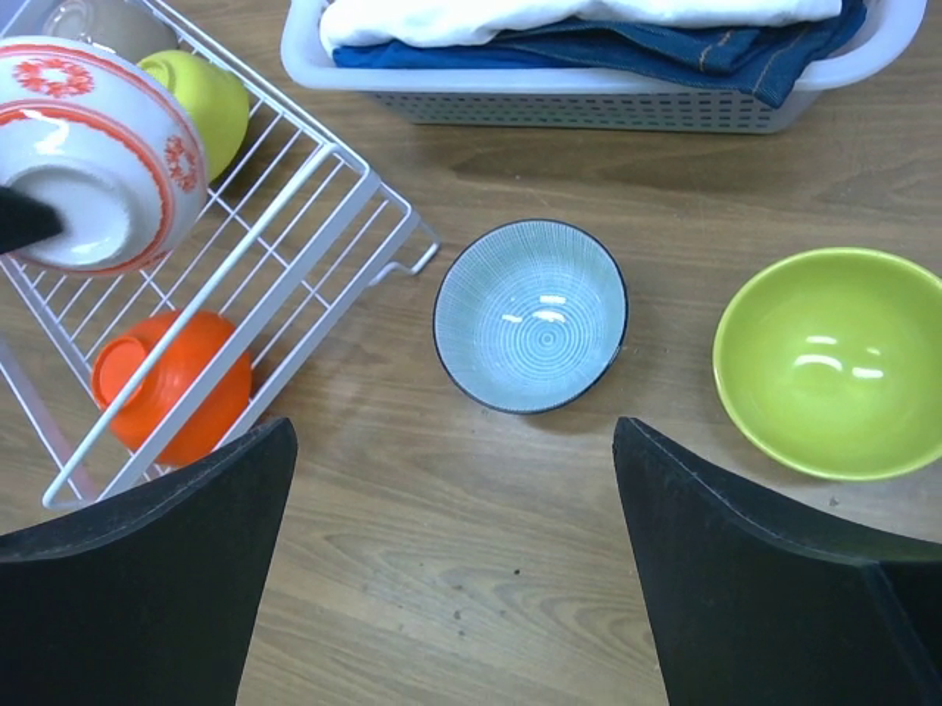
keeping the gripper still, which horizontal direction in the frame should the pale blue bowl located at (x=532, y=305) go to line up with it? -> left
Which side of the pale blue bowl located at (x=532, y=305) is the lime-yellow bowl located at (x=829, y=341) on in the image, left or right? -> right
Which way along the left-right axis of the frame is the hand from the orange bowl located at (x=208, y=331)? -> right
